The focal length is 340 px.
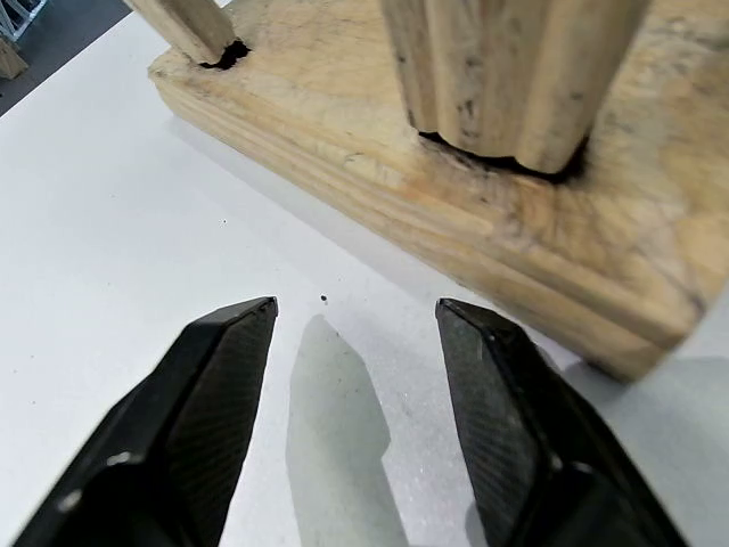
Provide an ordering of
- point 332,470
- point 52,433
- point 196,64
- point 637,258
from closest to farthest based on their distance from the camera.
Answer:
point 637,258 → point 332,470 → point 52,433 → point 196,64

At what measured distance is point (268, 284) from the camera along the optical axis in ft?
0.42

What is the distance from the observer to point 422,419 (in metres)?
0.10

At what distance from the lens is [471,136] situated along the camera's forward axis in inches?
3.17

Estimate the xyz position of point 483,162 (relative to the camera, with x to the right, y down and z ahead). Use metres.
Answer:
(0.030, -0.033, 0.087)

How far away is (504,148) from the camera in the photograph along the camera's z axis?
79 millimetres

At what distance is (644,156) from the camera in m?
0.08

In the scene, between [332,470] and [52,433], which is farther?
[52,433]

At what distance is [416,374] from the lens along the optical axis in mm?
101

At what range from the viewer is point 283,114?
134 millimetres

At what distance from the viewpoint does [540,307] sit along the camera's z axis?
0.08m

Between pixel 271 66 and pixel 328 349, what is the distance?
5.17 inches

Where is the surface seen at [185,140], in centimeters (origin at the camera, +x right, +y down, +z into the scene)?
(-9.9, -8.3, 18.9)

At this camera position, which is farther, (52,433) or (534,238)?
(52,433)

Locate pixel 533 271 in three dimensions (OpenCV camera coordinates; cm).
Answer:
(3.8, -0.5, 7.7)

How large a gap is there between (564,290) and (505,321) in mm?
16

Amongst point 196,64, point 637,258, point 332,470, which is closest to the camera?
point 637,258

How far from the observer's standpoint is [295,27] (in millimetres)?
166

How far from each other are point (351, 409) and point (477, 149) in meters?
0.08

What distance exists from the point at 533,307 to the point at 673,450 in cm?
4.4

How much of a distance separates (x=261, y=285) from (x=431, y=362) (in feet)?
0.23

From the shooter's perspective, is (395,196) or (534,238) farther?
(395,196)

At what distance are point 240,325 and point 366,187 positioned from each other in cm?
5.7
